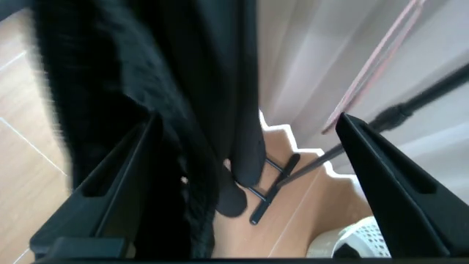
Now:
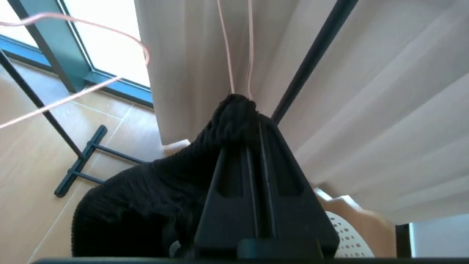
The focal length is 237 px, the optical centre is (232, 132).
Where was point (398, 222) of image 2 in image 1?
out of view
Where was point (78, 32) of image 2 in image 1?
out of view
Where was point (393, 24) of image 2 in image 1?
out of view
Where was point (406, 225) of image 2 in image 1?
out of view
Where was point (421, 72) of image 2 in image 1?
out of view
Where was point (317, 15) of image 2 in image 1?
out of view
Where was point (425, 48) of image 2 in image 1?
out of view
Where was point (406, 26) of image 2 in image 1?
out of view
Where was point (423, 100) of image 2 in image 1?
out of view
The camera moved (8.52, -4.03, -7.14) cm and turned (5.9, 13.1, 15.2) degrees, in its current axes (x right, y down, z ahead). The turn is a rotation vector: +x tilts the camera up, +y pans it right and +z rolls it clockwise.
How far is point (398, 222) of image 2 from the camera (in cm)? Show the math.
Same point in image 1: out of view, so can't triangulate
Estimated depth ~ 128.3 cm
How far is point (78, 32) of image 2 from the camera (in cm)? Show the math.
Same point in image 1: out of view, so can't triangulate
Estimated depth ~ 119.1 cm
